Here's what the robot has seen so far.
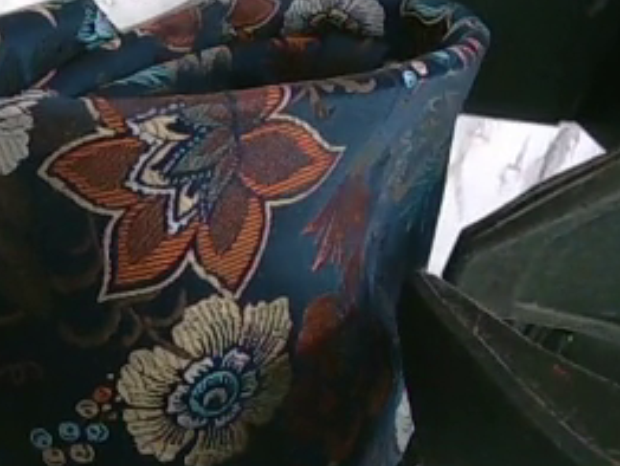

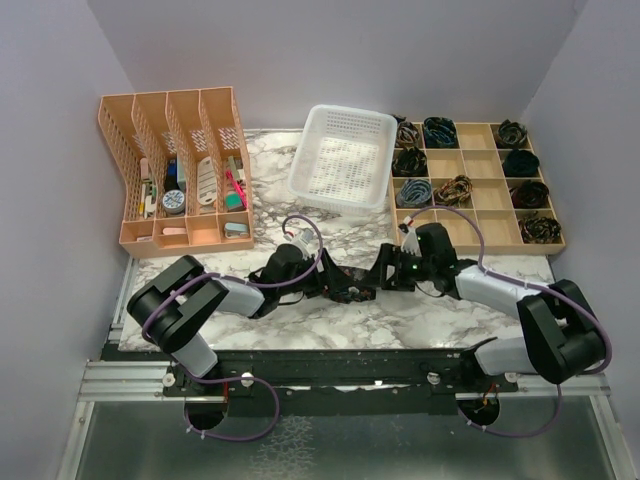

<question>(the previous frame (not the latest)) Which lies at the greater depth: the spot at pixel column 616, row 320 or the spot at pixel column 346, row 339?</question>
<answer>the spot at pixel column 616, row 320</answer>
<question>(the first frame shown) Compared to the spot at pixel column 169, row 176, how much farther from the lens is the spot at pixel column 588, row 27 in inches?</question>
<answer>5.3 inches</answer>
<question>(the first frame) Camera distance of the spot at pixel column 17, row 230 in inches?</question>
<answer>4.3 inches</answer>
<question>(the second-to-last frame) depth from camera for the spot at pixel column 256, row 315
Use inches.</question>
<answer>4.8 inches</answer>
